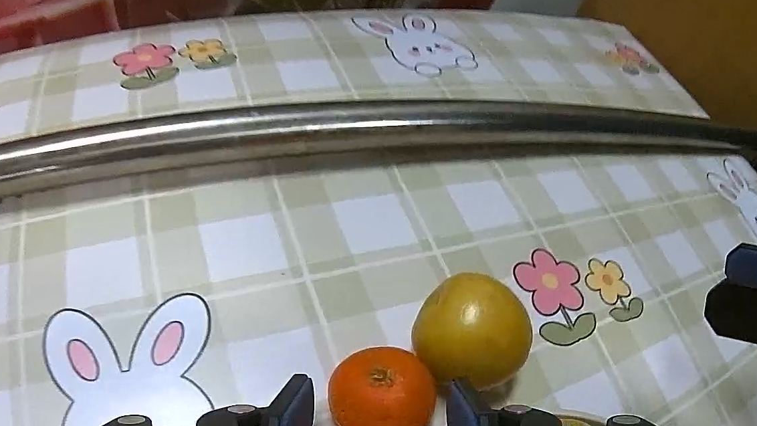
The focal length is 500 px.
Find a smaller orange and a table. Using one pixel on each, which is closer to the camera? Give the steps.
Smaller orange: at (381, 396), depth ≈ 16.8 cm
Table: at (267, 244), depth ≈ 22.3 cm
Compare the depths: 16.8 < 22.3
Closer: smaller orange
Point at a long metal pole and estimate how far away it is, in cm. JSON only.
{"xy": [319, 137], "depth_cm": 24.2}
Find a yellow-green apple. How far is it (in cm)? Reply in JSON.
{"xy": [470, 328], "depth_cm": 17.7}
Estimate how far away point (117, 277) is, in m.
0.196
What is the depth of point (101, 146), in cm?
20.4
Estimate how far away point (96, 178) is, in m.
0.213
